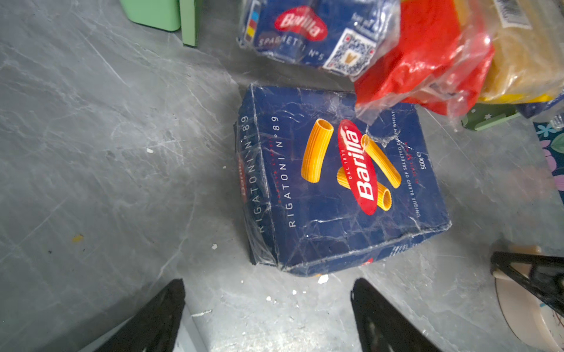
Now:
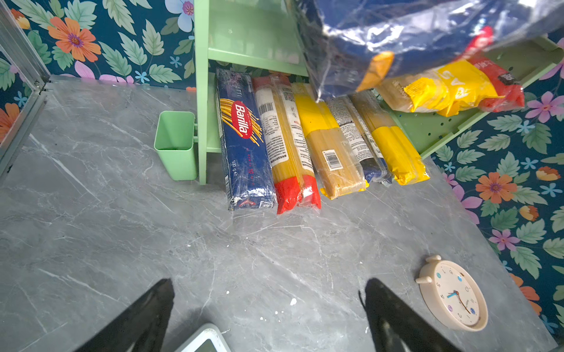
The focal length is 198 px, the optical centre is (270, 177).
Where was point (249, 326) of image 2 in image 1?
[246, 309]
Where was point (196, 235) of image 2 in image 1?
[165, 136]
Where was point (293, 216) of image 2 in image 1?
hidden
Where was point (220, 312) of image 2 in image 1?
[196, 278]
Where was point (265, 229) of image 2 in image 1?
hidden
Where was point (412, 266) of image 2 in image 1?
[489, 252]
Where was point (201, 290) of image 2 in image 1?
[164, 236]
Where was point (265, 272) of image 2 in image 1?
hidden
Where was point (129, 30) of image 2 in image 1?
out of view
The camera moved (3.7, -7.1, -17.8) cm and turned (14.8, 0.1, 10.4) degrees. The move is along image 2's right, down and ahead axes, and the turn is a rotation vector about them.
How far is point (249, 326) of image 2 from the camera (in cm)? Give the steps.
Same point in image 1: (246, 309)
Lens distortion: small, but non-square pixels can throw off triangulation
Depth by eye ≈ 32.3 cm
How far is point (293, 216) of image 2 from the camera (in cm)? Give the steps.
Same point in image 1: hidden, so can't triangulate
Depth by eye ≈ 44.5 cm
